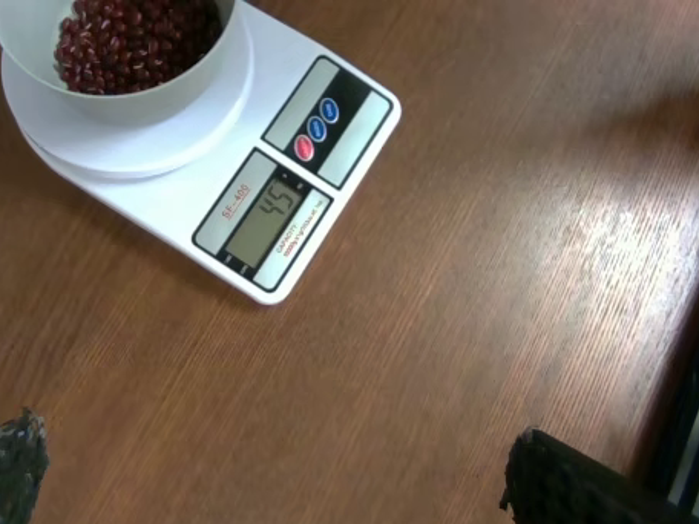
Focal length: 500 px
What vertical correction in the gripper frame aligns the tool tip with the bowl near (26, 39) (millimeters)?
up 70 mm

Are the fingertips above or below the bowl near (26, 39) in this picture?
below

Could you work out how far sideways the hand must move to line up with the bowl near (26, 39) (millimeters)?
left 132 mm

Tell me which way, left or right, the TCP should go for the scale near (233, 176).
left

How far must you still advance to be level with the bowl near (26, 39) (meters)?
0.209 m

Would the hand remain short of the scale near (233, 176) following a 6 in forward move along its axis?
yes

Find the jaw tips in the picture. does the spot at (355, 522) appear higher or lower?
lower

